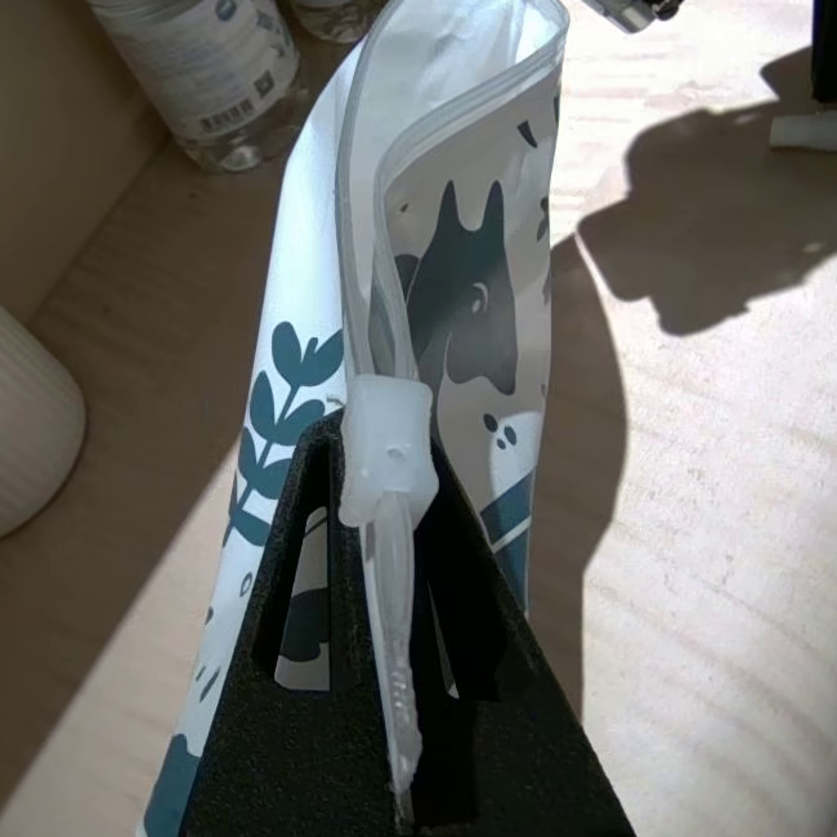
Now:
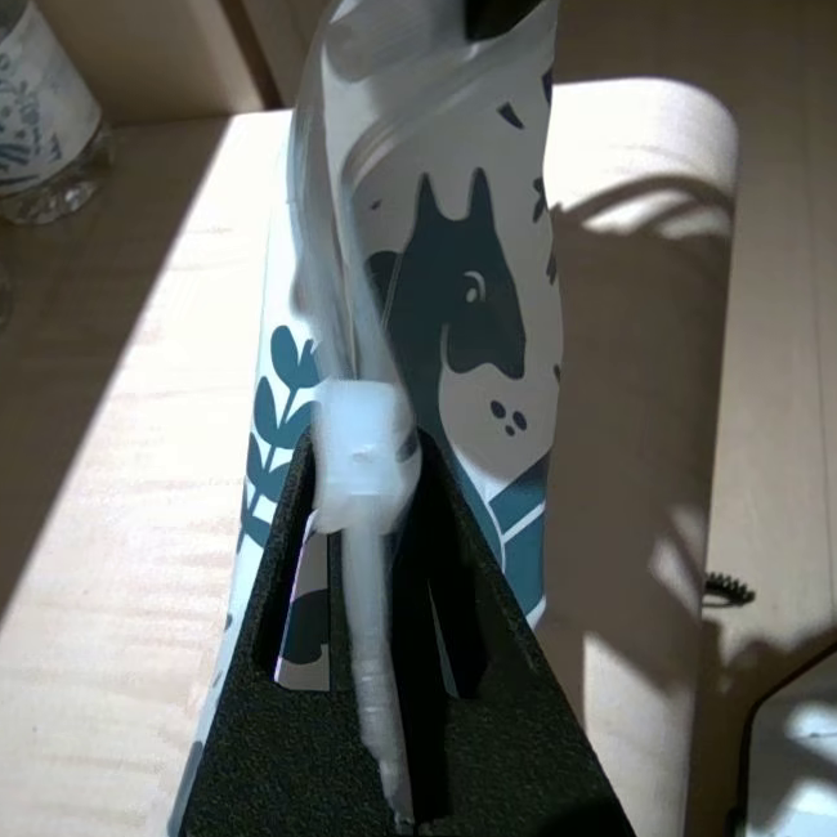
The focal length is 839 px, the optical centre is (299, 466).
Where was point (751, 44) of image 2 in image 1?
out of view
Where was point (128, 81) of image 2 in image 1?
out of view
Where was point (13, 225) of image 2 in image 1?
[318, 41]
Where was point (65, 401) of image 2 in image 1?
hidden
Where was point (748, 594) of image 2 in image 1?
out of view
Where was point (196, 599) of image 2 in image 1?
hidden
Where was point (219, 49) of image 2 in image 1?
out of view
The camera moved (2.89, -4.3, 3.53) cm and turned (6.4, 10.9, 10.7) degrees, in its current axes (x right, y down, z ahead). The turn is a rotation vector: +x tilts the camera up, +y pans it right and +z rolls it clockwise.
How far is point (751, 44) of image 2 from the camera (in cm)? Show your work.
Same point in image 1: out of view, so can't triangulate
Depth by eye ≈ 137.7 cm
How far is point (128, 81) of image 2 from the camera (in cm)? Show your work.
Same point in image 1: out of view, so can't triangulate
Depth by eye ≈ 38.8 cm
